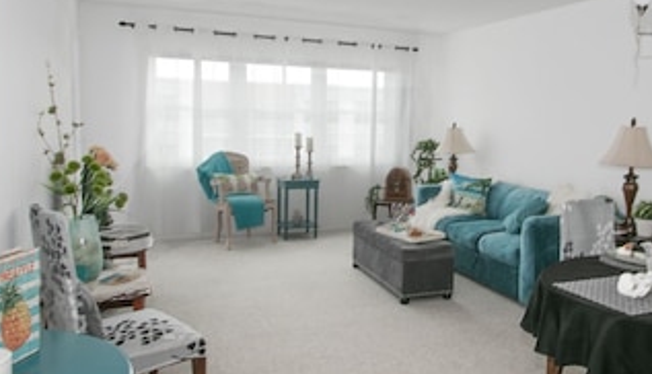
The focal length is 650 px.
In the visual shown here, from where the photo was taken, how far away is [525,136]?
6.08 metres

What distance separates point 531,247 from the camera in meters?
4.38

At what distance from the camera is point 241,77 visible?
733 centimetres

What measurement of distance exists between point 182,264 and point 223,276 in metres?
0.61

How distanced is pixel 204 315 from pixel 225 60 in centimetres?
349

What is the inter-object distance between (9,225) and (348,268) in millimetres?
3546

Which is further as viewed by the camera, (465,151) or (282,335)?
(465,151)

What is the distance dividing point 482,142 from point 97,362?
227 inches

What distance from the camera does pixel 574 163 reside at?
530 cm

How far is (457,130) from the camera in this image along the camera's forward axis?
686cm

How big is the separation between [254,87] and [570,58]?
136 inches

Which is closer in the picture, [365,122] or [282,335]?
[282,335]

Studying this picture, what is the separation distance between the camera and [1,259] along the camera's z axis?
1.73 metres

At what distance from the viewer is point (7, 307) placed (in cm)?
170

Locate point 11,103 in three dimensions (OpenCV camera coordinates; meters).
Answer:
(-1.16, -0.30, 2.75)

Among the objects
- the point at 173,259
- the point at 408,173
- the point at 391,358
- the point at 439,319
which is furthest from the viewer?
the point at 408,173

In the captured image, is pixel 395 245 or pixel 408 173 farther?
pixel 408 173

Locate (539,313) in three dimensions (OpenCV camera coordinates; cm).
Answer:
(83, 49, 242)

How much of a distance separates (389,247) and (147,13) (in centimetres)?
374

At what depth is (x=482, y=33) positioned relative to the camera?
22.9 ft

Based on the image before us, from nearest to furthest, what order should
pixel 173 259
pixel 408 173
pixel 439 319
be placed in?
pixel 439 319, pixel 173 259, pixel 408 173

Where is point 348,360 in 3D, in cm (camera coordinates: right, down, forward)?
(13, 97, 363)

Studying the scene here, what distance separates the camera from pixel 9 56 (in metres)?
2.69
